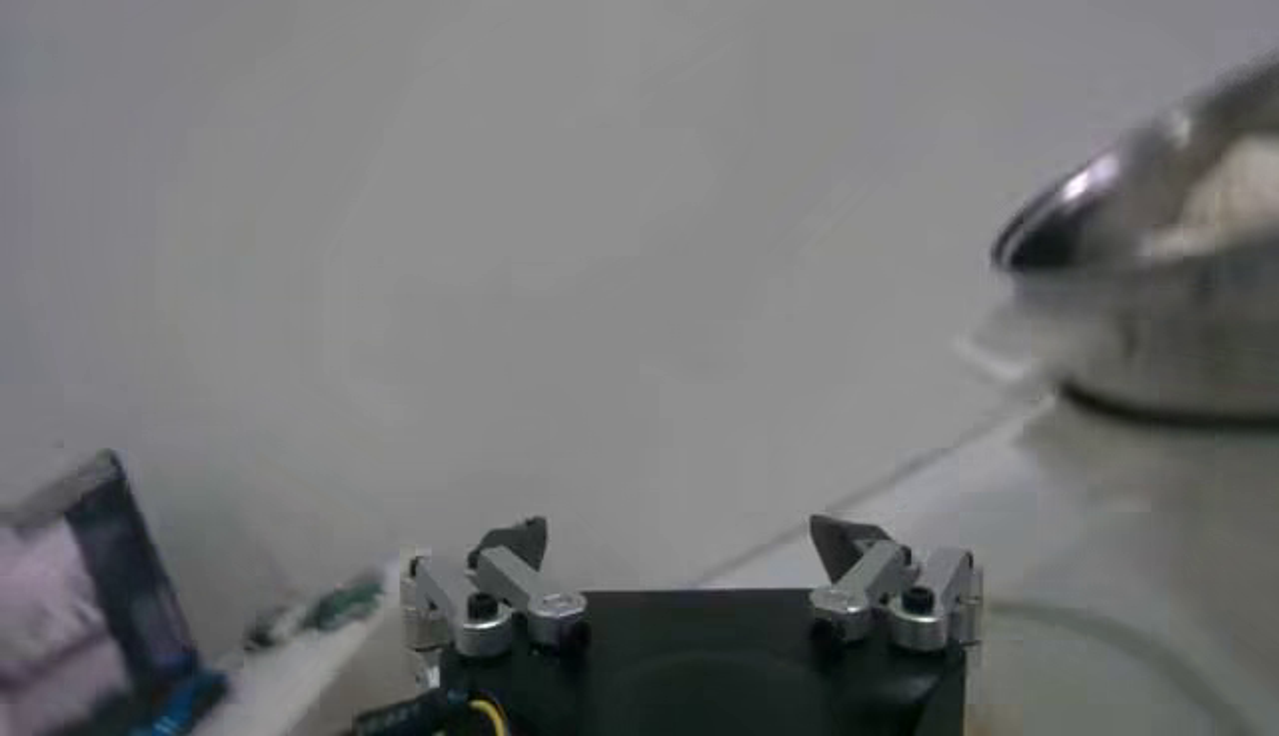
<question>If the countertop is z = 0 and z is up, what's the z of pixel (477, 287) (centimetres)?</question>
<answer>38.4</answer>
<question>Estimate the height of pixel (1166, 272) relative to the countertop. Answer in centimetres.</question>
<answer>21.5</answer>
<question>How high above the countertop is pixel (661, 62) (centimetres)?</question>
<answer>46.3</answer>
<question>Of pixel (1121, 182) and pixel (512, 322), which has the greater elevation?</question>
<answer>pixel (512, 322)</answer>
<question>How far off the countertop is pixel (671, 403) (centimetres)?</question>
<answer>18.2</answer>
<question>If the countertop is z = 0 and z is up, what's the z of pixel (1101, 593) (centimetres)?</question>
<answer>0.0</answer>
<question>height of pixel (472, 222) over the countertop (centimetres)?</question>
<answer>44.0</answer>
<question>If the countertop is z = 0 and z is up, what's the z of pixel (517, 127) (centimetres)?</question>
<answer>48.9</answer>
